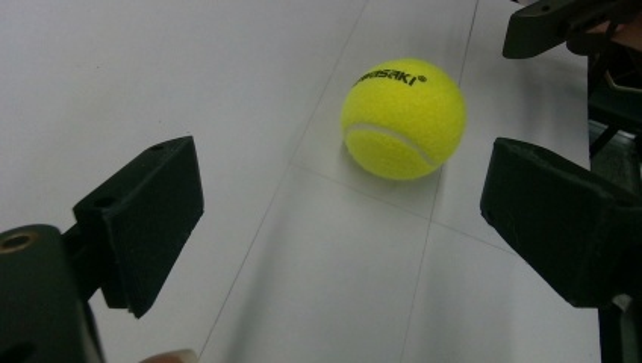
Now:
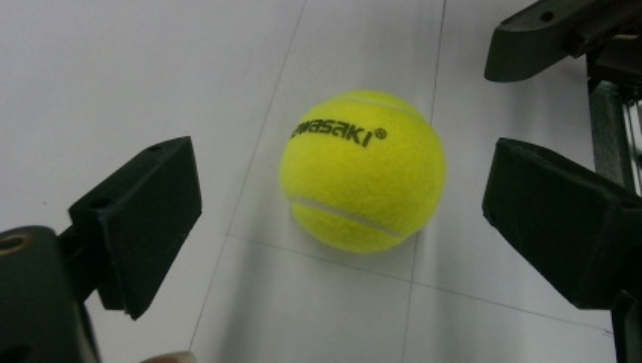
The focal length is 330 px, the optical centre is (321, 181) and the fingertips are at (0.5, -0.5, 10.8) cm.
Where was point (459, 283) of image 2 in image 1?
[470, 226]
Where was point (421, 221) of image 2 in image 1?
[445, 150]
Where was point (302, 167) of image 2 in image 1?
[363, 99]
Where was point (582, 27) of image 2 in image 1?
[569, 18]
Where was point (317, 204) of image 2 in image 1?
[371, 125]
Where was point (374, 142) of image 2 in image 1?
[417, 83]
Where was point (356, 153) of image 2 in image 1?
[404, 89]
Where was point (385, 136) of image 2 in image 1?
[425, 80]
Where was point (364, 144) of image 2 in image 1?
[410, 84]
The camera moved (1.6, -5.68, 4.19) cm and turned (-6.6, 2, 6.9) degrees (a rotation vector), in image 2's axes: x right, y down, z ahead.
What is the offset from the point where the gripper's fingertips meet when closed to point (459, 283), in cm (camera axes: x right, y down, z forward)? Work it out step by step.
Same point in image 1: (470, 226)
Lens distortion: small
Without the rotation = (470, 226) rotated by (6.6, -2, -6.9) degrees = (457, 170)
Disparity in y = 170 - 283 = -113 px
Pixels from centre = 170 - 181 = -11 px
Depth = (focal length · move down - pixels from centre · move ahead) / disparity = (330 · (-5.68) - (-11) · 4.19) / (-113) = (-1874.4 - (-46.09)) / (-113) = -1828.31 / (-113) = 16.2 cm
Right of the camera = (x - centre x) · depth / focal length = (459 - 321) · 16.2 / 330 = 6.8 cm
Down from the camera = (y - centre y) · depth / focal length = (283 - 181) · 16.2 / 330 = 5.0 cm
From the fingertips = (right, down, depth) - fingertips = (6.8, 5.0, 16.2) - (0.5, -0.5, 10.8) = (6.3, 5.5, 5.4) cm
Between the fingers? no
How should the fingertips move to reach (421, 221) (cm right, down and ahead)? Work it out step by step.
Same point in image 1: (445, 150)
Lens distortion: small
Without the rotation = (445, 150) rotated by (6.6, -2, -6.9) degrees = (427, 98)
Disparity in y = 98 - 221 = -123 px
Pixels from centre = 98 - 181 = -83 px
Depth = (focal length · move down - pixels from centre · move ahead) / disparity = (330 · (-5.68) - (-83) · 4.19) / (-123) = (-1874.4 - (-347.77)) / (-123) = -1526.63 / (-123) = 12.4 cm
Right of the camera = (x - centre x) · depth / focal length = (421 - 321) · 12.4 / 330 = 3.8 cm
Down from the camera = (y - centre y) · depth / focal length = (221 - 181) · 12.4 / 330 = 1.5 cm
From the fingertips = (right, down, depth) - fingertips = (3.8, 1.5, 12.4) - (0.5, -0.5, 10.8) = (3.3, 2.0, 1.6) cm
Between the fingers? no
